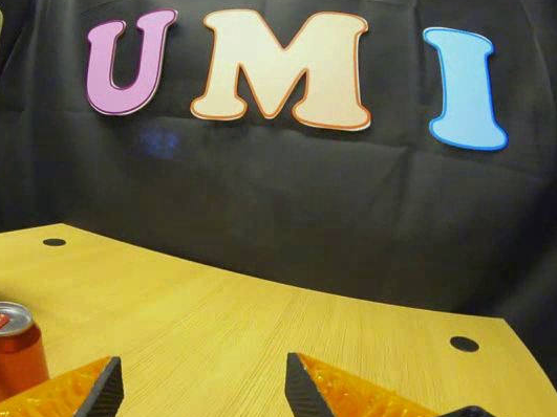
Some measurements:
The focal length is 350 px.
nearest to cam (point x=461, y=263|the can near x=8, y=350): the can near x=8, y=350
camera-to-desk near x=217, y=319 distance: 17.5 in
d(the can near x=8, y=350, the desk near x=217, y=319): 12.8 in
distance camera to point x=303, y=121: 23.3 in
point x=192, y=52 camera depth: 24.7 in
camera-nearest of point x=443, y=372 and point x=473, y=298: point x=443, y=372
